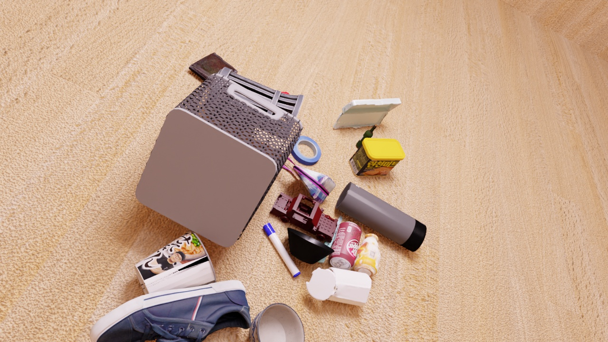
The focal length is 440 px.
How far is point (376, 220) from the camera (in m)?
1.133
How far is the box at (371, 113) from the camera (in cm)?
136.4
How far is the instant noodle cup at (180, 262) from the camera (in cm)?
85.7
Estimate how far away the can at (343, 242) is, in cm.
108.4
